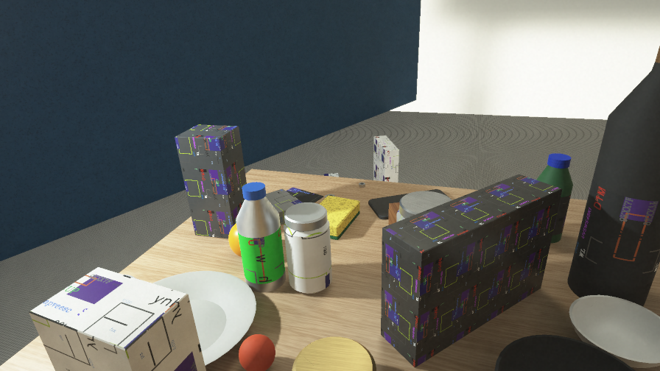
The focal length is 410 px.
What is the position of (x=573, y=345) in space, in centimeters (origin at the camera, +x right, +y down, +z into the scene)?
(25.3, 16.6, 42.3)

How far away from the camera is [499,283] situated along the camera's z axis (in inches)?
19.10

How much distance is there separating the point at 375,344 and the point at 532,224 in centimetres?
23.3

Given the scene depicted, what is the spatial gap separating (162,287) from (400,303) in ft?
0.793

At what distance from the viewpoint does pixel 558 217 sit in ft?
2.071

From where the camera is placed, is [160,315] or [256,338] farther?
[256,338]

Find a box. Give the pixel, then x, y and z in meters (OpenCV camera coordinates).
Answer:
(464, 263), at (0.141, 0.082, 0.428)

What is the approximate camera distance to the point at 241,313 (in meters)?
0.513

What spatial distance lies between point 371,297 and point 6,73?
2.531 m

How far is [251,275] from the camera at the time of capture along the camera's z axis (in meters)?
0.562

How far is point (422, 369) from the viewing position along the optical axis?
442mm

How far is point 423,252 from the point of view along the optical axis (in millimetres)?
383

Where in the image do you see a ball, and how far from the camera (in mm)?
(257, 353), 429 mm

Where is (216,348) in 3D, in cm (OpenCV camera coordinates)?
(-13.1, 18.8, 46.8)

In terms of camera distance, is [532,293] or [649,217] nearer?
[649,217]

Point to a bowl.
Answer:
(618, 328)

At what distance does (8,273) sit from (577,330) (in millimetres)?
2758

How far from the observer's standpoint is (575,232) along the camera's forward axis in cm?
67.7

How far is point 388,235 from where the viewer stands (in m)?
0.421

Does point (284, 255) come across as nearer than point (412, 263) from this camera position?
No
